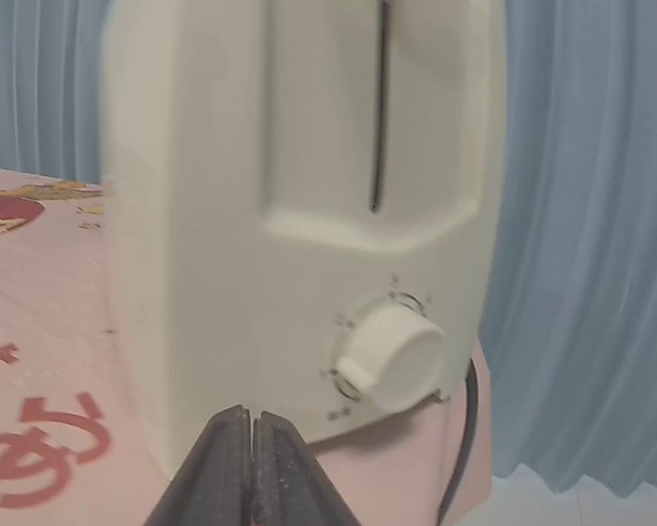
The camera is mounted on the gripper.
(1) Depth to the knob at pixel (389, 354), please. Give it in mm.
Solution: 98 millimetres
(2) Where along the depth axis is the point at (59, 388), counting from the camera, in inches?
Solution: 4.9 inches
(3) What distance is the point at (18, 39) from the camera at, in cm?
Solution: 101.1 centimetres
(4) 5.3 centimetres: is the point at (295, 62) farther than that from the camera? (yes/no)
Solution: Yes
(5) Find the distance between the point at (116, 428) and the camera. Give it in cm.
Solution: 11.6 centimetres
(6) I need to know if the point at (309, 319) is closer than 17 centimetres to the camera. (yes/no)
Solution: Yes
